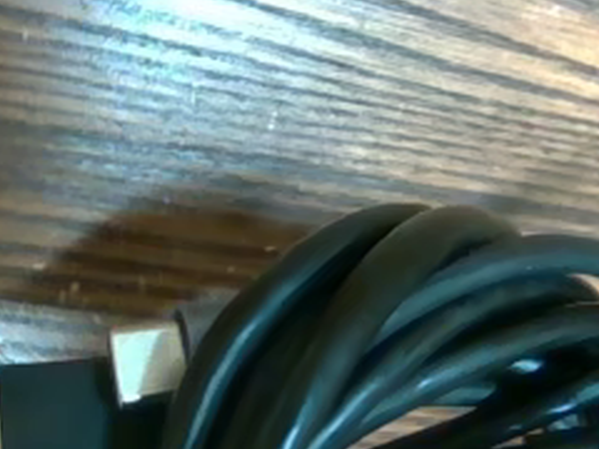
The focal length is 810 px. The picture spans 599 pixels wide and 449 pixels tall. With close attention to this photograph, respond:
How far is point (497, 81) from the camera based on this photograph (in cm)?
13.6

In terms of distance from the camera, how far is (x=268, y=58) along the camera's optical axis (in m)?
0.122

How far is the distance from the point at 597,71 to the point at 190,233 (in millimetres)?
72

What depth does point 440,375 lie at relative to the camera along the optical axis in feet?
0.325

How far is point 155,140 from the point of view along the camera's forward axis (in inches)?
4.66

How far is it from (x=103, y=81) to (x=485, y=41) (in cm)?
6.0

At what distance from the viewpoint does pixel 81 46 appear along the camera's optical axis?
0.366 ft

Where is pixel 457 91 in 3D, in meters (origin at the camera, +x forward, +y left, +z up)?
(0.134, -0.024, 0.021)

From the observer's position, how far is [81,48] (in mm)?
112

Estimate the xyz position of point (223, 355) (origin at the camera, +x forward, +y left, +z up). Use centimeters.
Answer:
(8.9, 0.9, -1.5)

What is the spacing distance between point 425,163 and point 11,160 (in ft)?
0.212

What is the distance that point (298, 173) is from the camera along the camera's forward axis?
0.127 metres

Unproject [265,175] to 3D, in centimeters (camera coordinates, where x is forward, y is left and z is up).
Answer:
(12.5, 0.6, 0.7)

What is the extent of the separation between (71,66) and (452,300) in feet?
0.197

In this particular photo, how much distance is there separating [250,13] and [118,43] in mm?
20

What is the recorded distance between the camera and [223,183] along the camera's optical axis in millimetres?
123

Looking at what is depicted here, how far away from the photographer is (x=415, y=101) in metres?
0.131

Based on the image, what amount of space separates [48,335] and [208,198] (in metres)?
0.032
